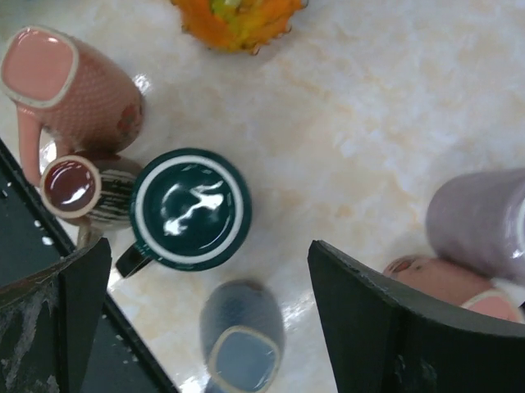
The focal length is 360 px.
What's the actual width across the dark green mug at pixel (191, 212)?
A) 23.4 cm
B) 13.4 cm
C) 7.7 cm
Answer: C)
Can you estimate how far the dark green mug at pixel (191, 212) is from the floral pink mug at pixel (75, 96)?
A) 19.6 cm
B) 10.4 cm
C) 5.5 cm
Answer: B)
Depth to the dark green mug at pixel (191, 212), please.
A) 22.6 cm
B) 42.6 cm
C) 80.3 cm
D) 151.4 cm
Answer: A)
